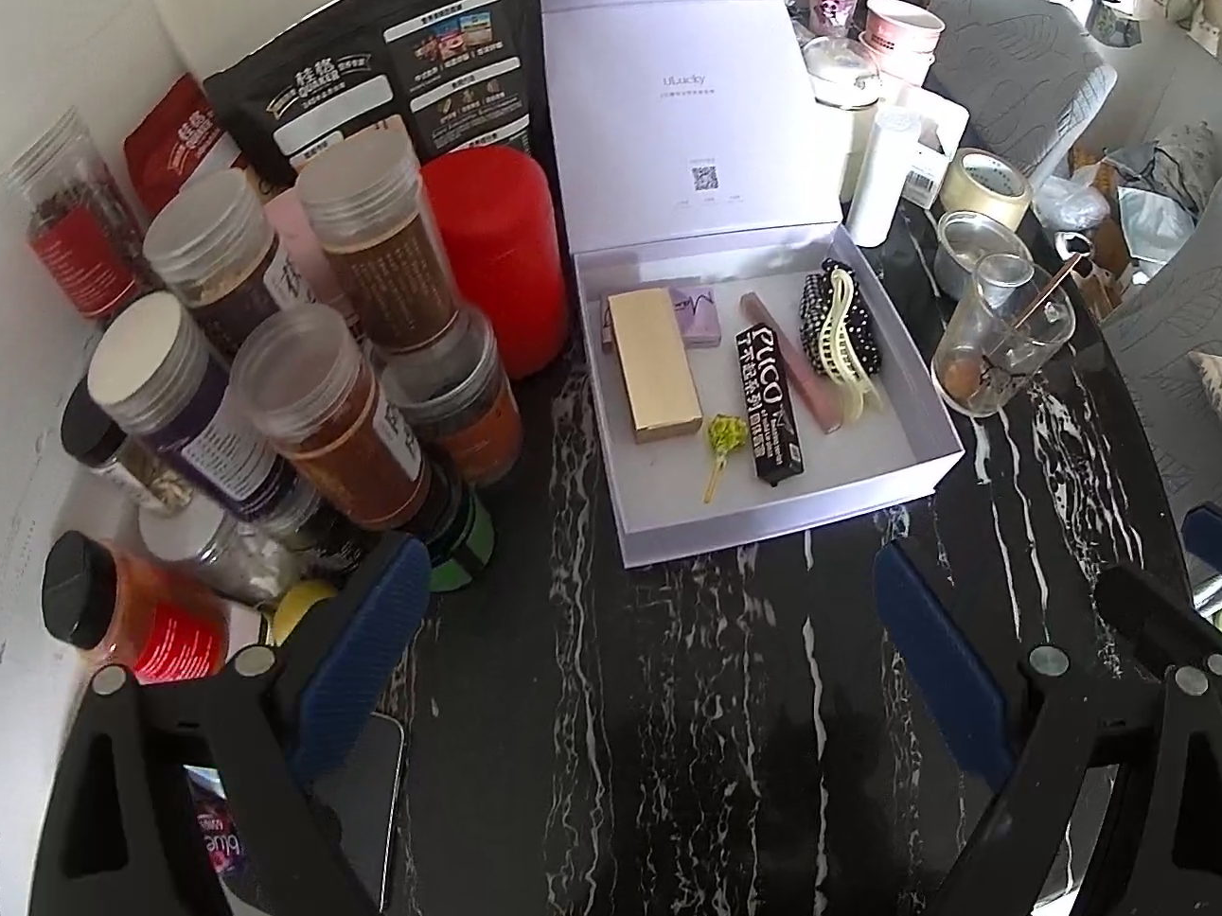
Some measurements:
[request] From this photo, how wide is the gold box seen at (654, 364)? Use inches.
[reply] I'd say 1.8 in.
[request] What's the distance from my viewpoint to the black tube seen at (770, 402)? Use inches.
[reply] The depth is 15.3 in.
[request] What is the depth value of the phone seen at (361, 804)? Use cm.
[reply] The phone seen at (361, 804) sits about 25.1 cm away.
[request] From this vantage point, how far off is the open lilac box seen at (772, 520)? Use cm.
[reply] It's roughly 33.9 cm from the lens.
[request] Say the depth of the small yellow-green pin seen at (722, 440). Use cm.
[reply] The small yellow-green pin seen at (722, 440) sits about 37.9 cm away.
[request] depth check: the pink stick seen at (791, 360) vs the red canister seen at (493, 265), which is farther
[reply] The more distant is the pink stick.
